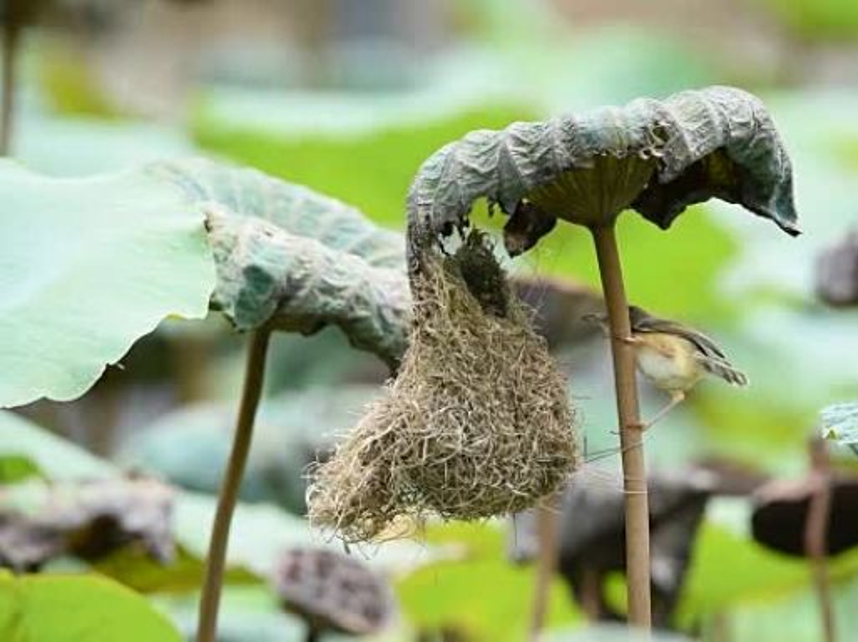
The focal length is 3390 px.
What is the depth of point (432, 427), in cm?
202.0
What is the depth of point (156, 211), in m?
2.207
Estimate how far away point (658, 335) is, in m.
2.085
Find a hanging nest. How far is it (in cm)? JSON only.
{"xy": [455, 412], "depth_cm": 203.3}
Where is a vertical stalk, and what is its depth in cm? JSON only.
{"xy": [626, 428], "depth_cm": 203.3}
